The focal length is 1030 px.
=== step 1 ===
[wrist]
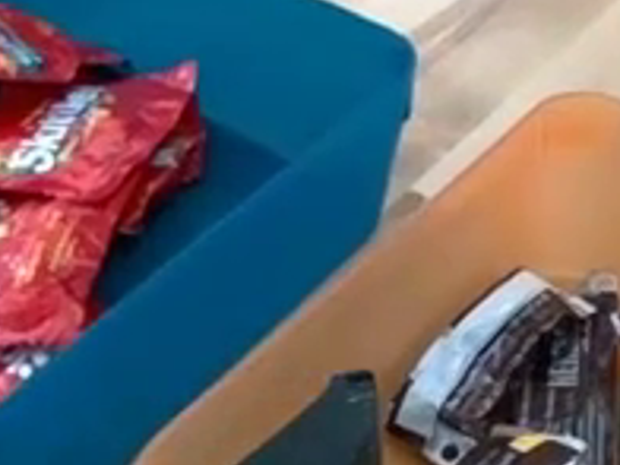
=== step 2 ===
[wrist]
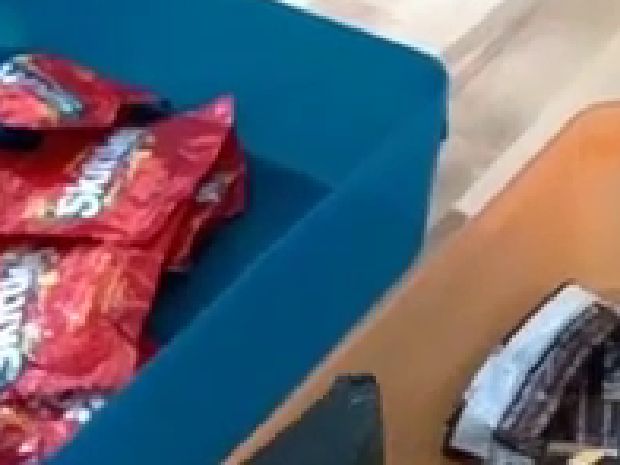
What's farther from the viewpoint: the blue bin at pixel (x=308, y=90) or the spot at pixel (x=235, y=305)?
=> blue bin at pixel (x=308, y=90)
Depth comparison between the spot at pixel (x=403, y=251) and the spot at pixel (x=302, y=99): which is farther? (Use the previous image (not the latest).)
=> spot at pixel (x=302, y=99)
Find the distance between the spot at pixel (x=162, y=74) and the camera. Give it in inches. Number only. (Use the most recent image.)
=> 16.2
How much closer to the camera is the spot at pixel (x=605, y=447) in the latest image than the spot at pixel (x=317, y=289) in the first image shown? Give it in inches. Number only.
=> 3.0
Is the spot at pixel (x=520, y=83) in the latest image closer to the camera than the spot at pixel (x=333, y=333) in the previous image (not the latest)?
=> no
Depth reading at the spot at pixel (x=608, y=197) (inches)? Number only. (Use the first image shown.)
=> 12.2
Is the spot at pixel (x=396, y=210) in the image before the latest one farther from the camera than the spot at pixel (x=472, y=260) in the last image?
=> yes
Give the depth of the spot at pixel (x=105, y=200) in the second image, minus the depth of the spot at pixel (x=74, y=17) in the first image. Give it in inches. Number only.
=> -2.7
